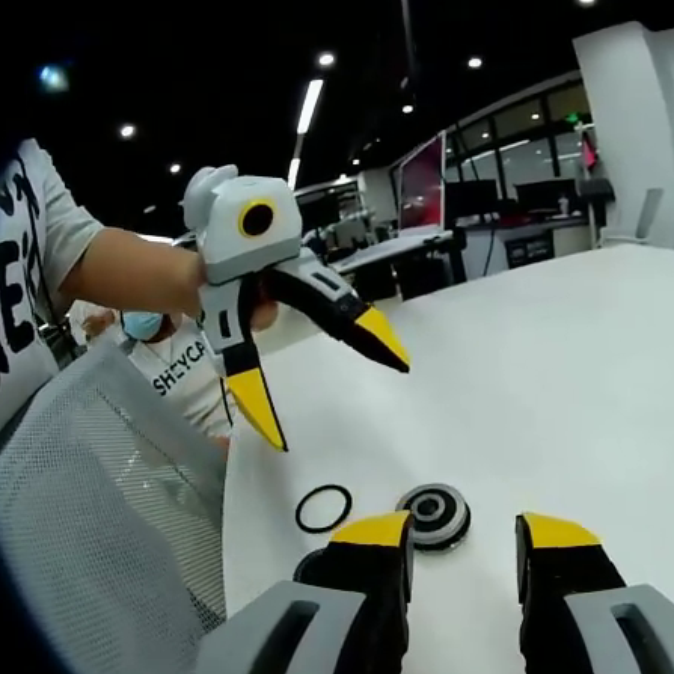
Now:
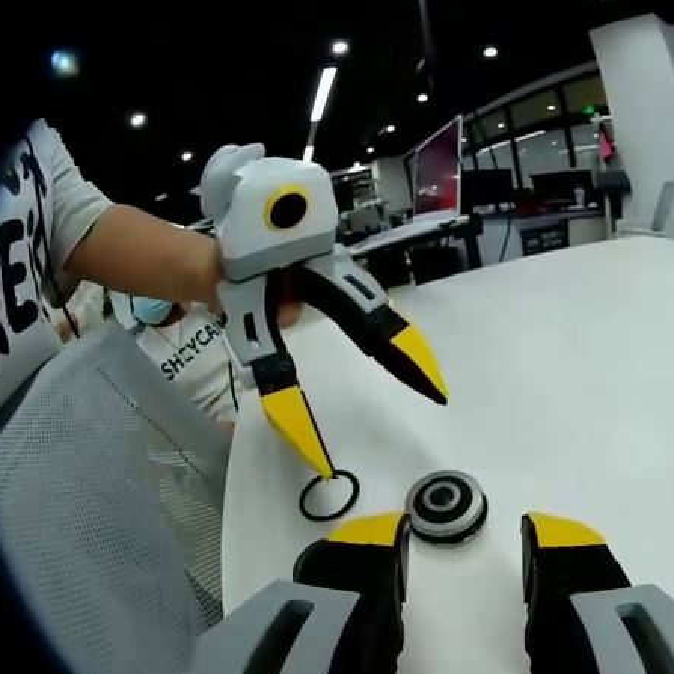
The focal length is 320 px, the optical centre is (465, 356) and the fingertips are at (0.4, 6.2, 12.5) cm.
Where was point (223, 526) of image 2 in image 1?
[223, 538]
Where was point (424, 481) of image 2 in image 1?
[411, 494]
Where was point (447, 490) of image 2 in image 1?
[432, 502]
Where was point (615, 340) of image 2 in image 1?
[596, 351]
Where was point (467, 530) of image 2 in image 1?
[453, 538]
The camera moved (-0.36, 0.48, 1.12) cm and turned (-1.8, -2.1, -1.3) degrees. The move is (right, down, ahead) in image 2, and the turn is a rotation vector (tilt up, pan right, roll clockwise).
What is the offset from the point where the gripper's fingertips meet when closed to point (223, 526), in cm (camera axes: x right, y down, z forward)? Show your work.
In image 1: (223, 538)
Lens distortion: too large to triangulate
Estimated depth ≈ 15.3 cm
Right of the camera ≈ -17.0 cm
Down from the camera ≈ 12.0 cm
From the fingertips = (right, down, depth) - fingertips = (-17.0, 12.0, 15.3) - (0.4, 6.2, 12.5) = (-17.4, 5.8, 2.8) cm
Between the fingers? no
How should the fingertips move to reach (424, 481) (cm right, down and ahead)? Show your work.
In image 1: (411, 494)
Lens distortion: small
With the camera's turn undone = (411, 494) rotated by (1.8, 2.1, 1.3) degrees = (421, 480)
Disparity in x = 421 - 424 = -3 px, too small to triangulate
Estimated depth ≈ 16.1 cm
Right of the camera ≈ -2.2 cm
Down from the camera ≈ 6.7 cm
From the fingertips = (right, down, depth) - fingertips = (-2.2, 6.7, 16.1) - (0.4, 6.2, 12.5) = (-2.6, 0.5, 3.6) cm
Between the fingers? no
